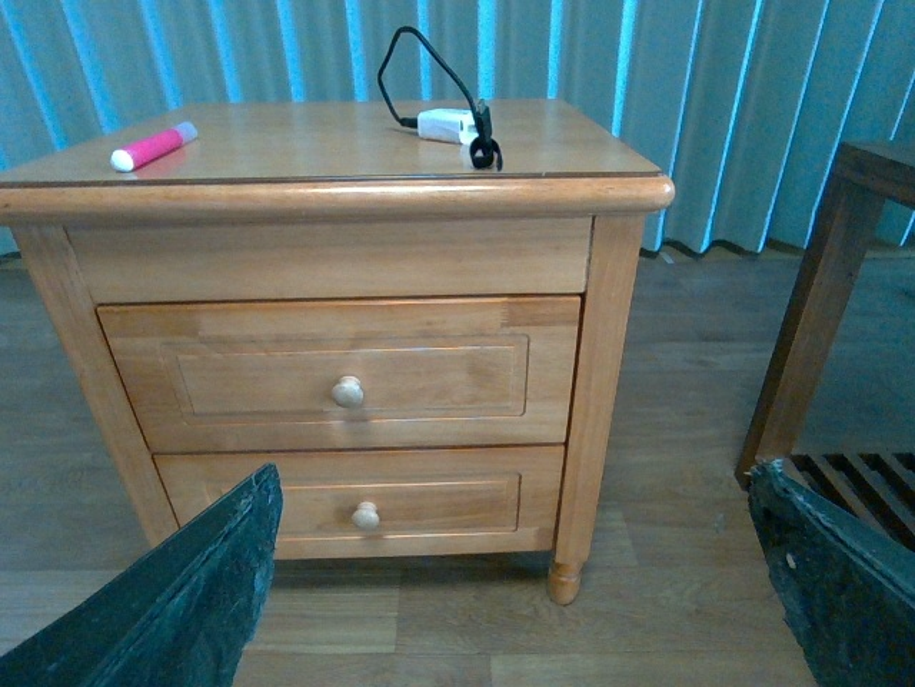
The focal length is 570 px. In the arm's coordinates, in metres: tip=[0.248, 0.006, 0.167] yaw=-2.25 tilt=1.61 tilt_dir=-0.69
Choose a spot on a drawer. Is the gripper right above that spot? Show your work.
Drawer: pixel (258, 381)
Spot straight below the gripper: below the image
Gap right in the image ≈ -0.176 m
Gap up in the image ≈ 0.321 m
Image right, in the arm's axes = (cos(yaw), sin(yaw)) = (cos(-2.25), sin(-2.25)) = (-0.628, -0.778)
Image up, in the arm's axes = (-sin(yaw), cos(yaw)) = (0.778, -0.628)
Move = gap right * image right + gap up * image up = -0.176 * (-0.628, -0.778) + 0.321 * (0.778, -0.628) = (0.360, -0.065) m
Goal = tip + move = (0.248, 0.006) + (0.360, -0.065) = (0.608, -0.059) m
Length of the move = sqrt(0.360^2 + (-0.065)^2) = 0.366 m
Lined up (within 0.02 m)? 0.366 >= 0.02, so no
